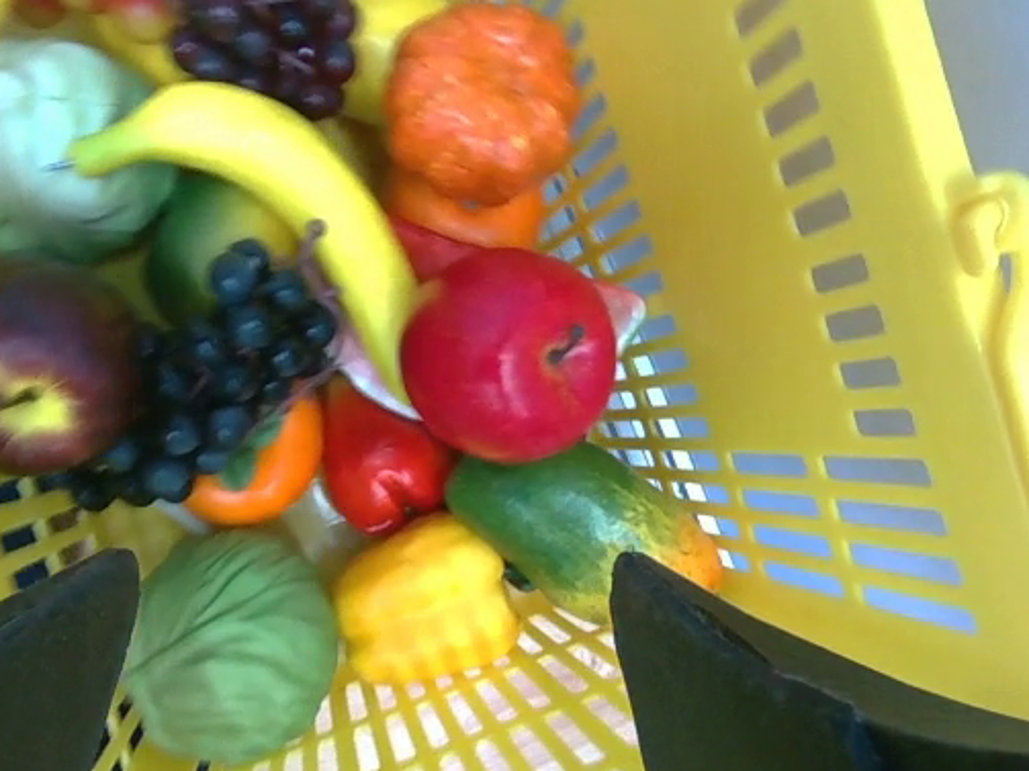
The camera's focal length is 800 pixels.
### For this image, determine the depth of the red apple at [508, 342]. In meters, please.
0.269 m

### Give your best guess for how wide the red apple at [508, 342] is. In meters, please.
0.077 m

